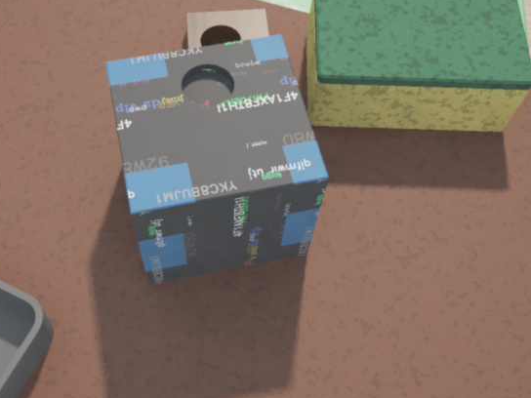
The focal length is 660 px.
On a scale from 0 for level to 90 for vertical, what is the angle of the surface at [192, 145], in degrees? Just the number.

0

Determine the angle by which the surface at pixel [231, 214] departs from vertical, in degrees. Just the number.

0

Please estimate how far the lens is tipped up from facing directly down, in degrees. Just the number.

30

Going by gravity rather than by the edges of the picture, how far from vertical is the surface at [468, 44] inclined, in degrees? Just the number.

90

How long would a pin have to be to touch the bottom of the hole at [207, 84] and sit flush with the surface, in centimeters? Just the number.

0.5

